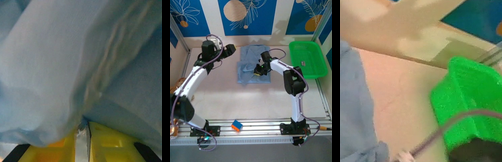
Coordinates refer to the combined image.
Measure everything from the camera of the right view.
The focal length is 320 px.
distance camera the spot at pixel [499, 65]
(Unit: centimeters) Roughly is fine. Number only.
87

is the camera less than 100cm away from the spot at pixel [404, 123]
yes

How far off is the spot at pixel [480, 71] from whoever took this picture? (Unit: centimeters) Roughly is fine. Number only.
78

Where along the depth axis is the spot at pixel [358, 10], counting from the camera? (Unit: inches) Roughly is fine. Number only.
21

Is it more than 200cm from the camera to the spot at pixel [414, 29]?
no

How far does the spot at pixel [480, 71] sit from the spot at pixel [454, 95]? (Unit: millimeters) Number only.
167

